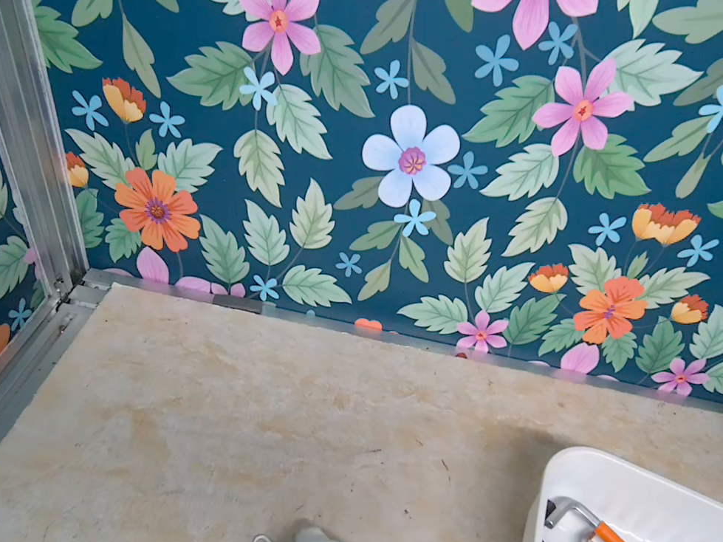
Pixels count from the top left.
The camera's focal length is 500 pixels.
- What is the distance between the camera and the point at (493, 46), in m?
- roughly 0.421 m
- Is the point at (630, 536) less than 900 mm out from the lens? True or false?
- true
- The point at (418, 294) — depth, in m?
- roughly 0.547 m
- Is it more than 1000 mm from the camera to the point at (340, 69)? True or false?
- false
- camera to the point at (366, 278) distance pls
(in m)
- roughly 0.545 m
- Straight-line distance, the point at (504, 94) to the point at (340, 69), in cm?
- roughly 13.9 cm
